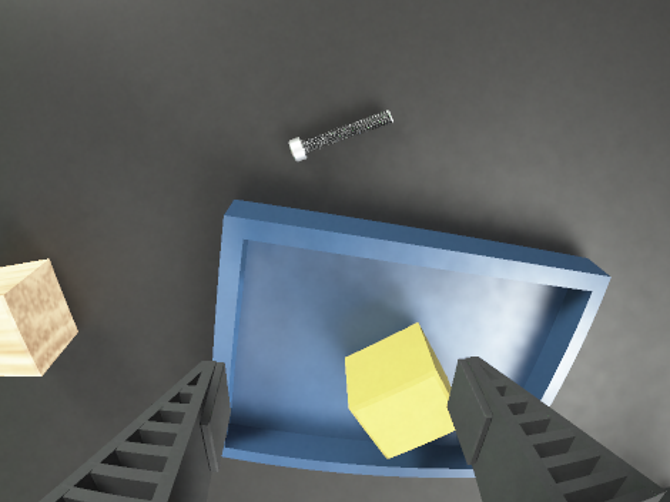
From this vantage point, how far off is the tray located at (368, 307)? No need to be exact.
That's 168 mm.

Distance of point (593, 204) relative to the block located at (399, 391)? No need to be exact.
~109 mm

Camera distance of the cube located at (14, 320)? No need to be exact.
The cube located at (14, 320) sits about 129 mm away.

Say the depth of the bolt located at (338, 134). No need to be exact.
It's roughly 140 mm from the lens.

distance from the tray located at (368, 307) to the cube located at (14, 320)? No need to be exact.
The distance is about 137 mm.

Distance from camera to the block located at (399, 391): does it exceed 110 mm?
yep

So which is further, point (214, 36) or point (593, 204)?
Point (593, 204) is farther.

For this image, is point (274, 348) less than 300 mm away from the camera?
yep

